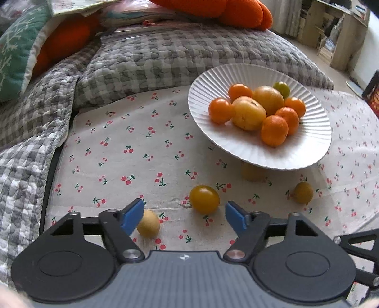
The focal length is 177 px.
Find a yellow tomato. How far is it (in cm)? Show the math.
Pixel: (204, 199)
Endpoints: (190, 190), (217, 208)
Size in the image = √((217 - 190)² + (208 - 190)²) = 32 px
Physical size ≈ 3.3 cm
Depth = focal length × physical size / size in the image = 177 × 3.3 / 32 = 18.3 cm
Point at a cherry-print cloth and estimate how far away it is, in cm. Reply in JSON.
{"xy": [132, 151], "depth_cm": 23.2}
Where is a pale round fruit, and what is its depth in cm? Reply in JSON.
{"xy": [148, 224], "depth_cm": 16.2}
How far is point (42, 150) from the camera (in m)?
0.194
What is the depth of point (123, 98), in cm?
29.1
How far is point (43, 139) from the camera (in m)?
0.210
